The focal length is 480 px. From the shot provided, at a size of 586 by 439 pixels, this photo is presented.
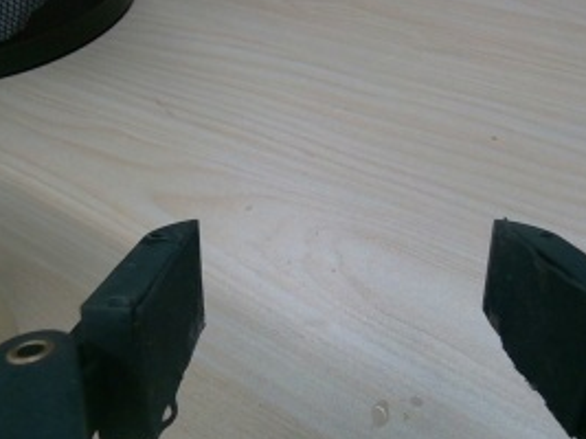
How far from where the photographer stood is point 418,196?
0.694 feet

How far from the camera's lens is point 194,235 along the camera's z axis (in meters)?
0.096

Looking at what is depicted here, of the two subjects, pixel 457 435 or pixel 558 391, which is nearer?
pixel 558 391

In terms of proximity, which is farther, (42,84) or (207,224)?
(42,84)

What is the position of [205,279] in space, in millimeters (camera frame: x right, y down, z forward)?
(-35, 24, 191)

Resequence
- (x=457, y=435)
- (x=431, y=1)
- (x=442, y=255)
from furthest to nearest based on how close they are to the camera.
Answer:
(x=431, y=1) > (x=442, y=255) > (x=457, y=435)

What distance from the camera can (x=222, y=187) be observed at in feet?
0.731

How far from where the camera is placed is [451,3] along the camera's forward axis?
1.049ft

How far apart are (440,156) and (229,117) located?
0.364 ft

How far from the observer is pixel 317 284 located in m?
0.187

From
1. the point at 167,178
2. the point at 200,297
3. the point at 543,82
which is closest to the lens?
the point at 200,297

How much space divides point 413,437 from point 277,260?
0.271 ft

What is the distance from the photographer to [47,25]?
0.963ft

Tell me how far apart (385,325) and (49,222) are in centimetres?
15.4

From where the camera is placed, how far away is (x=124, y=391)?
71 millimetres

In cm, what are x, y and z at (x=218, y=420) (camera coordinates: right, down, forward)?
(-2.4, 6.6, 15.6)

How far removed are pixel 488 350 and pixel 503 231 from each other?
0.086 m

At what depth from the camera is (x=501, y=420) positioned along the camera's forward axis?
150 millimetres

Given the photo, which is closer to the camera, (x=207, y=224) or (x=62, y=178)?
(x=207, y=224)

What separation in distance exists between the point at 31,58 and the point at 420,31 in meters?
0.243

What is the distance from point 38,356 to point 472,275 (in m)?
0.159

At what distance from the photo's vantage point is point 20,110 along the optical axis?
27.3cm

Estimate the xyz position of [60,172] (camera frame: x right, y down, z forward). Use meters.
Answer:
(-0.115, -0.023, 0.237)
